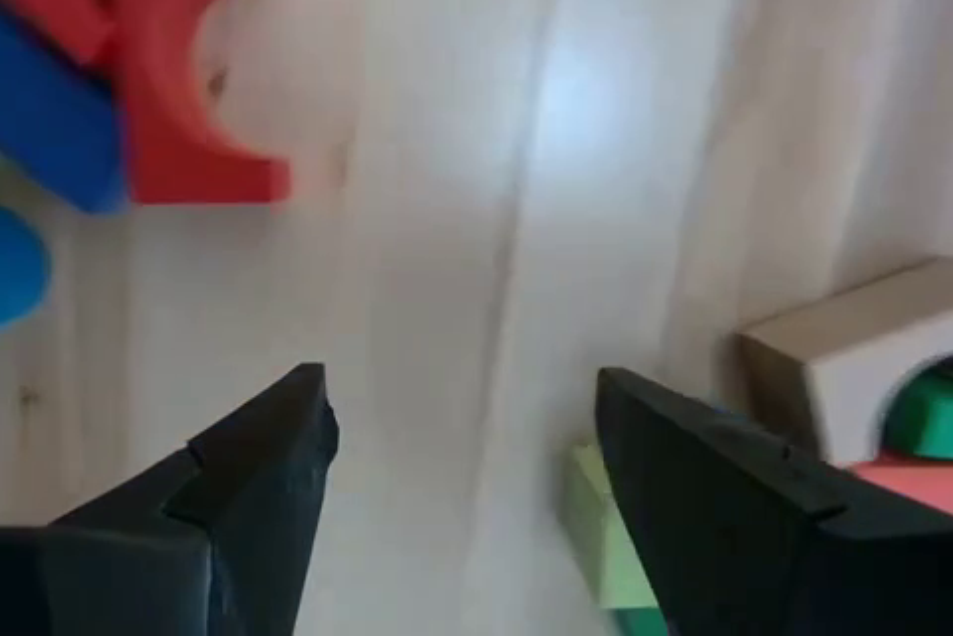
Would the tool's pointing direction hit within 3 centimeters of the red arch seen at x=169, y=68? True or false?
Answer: False
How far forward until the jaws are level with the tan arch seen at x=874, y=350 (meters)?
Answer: Approx. 0.04 meters.
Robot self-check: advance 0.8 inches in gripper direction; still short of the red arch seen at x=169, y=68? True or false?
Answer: True
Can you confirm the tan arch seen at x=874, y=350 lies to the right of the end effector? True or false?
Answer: True
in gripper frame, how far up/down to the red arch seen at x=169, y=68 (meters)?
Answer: 0.05 meters up.
